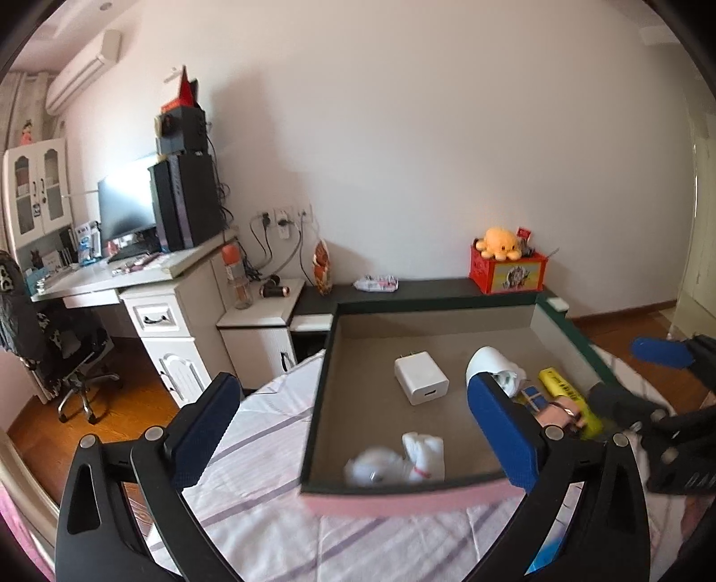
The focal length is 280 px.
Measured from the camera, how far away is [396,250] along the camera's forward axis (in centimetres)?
123.4

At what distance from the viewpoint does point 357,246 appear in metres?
1.232

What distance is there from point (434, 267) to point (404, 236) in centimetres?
21.0

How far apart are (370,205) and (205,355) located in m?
0.906

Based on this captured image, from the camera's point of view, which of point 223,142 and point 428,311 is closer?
point 428,311

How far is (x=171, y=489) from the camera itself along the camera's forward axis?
1.64 inches

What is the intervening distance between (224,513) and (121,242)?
1705mm

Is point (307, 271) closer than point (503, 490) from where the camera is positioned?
No

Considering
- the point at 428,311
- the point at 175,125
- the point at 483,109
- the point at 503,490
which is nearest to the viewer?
the point at 503,490

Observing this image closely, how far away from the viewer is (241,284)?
3.389 ft

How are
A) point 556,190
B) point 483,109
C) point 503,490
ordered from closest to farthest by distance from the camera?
point 503,490, point 483,109, point 556,190

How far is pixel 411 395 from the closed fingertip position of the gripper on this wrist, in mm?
137

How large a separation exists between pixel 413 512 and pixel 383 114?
1.245 m

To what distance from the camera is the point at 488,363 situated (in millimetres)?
221

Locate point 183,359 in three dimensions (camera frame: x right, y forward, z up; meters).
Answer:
(-0.628, 0.873, -0.240)

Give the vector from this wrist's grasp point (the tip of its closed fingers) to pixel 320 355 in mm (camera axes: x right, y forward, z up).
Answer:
(-38, 207, -41)

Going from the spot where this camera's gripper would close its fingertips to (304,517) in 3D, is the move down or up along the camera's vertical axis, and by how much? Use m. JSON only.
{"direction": "down", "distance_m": 0.130}

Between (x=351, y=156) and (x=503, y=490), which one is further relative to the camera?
(x=351, y=156)

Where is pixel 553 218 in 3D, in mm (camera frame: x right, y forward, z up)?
(1060, 1125, 403)

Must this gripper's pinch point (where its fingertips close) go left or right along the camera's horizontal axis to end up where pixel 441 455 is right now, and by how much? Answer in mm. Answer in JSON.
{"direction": "right", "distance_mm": 59}

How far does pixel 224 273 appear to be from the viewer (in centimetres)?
103.7

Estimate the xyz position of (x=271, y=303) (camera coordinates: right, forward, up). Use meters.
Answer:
(-0.324, 1.085, -0.036)

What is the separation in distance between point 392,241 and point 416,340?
0.933 metres

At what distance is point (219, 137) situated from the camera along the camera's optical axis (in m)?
1.017

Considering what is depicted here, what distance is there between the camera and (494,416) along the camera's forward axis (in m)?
0.081

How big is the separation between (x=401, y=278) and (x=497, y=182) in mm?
665

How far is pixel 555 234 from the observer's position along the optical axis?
1160mm
